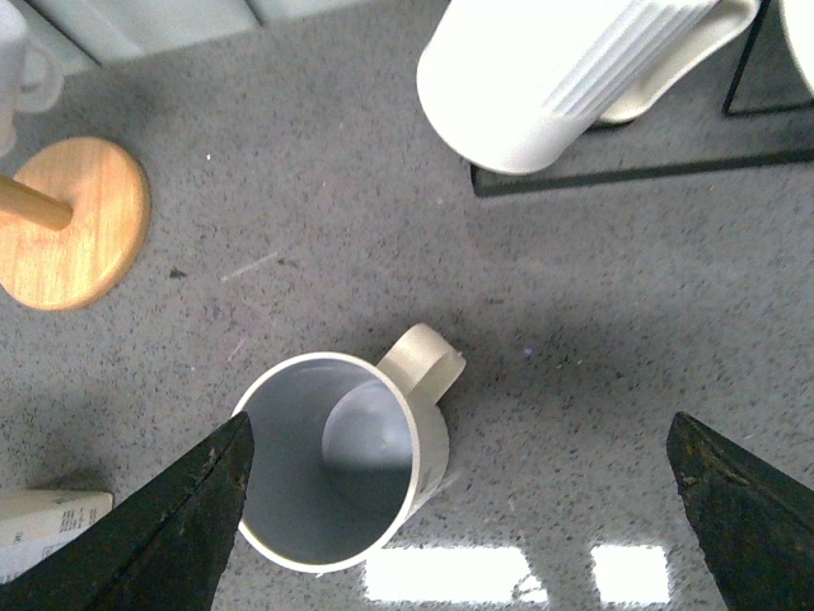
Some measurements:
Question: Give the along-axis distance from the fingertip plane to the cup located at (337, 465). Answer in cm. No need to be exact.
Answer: 13

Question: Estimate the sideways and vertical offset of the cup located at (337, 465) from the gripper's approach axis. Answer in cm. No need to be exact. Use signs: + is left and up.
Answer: [5, -15]

